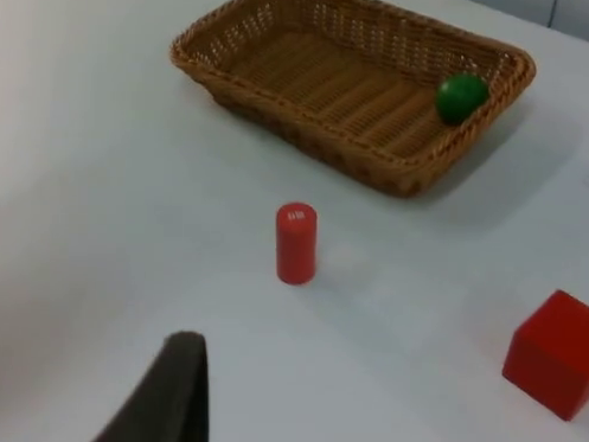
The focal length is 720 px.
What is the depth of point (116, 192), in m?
0.618
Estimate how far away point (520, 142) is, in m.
0.639
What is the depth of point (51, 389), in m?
0.475
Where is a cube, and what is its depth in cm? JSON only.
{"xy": [562, 352], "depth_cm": 41.8}
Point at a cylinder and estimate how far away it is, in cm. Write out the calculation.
Location: (296, 243)
Opposite edges: (276, 243), (317, 243)
Apparent span = 317 − 276 = 41 px
Actual span ≈ 2.8 cm
Depth = focal length × actual span / apparent span = 720 × 2.8 / 41 = 49.2 cm
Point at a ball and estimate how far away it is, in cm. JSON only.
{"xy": [462, 97], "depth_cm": 60.7}
